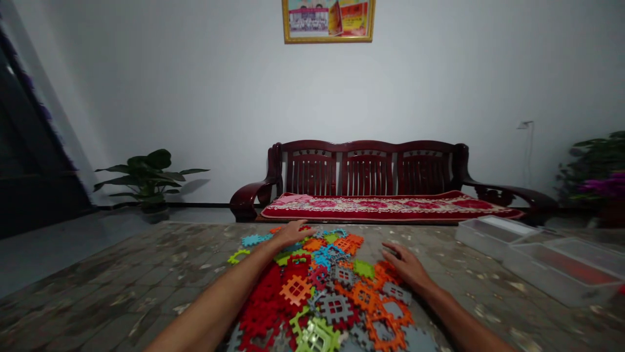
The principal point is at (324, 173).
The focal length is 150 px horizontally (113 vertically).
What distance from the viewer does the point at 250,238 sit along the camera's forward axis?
51.3 centimetres

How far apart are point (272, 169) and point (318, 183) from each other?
0.449 m

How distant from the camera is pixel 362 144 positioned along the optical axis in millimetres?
1384

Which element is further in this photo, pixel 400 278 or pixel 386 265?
pixel 386 265

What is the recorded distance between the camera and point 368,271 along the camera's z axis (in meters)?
0.369

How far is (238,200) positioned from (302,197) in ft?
1.697

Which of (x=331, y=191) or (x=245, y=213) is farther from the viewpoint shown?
(x=331, y=191)

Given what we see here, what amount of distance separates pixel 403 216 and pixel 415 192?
65.0 centimetres

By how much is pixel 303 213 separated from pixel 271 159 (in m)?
0.742

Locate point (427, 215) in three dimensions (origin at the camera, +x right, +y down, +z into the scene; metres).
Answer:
(0.615, 0.331, 0.917)

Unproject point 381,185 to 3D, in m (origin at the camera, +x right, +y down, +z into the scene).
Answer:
(0.526, 0.146, 1.409)

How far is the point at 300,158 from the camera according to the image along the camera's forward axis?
1.399 metres

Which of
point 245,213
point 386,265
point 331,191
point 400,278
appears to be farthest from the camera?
point 331,191

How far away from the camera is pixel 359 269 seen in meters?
0.372

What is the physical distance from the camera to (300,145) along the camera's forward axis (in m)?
1.361

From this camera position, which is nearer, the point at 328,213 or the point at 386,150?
the point at 328,213

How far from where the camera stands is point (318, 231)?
541 mm

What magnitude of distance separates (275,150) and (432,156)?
1417mm

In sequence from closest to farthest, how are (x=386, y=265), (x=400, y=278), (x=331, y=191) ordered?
(x=400, y=278) < (x=386, y=265) < (x=331, y=191)

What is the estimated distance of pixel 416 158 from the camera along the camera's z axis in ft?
4.607

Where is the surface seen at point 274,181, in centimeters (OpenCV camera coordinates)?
(-43.1, 8.9, 133.4)

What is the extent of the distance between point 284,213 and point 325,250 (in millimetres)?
562

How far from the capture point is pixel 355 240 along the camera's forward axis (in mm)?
492
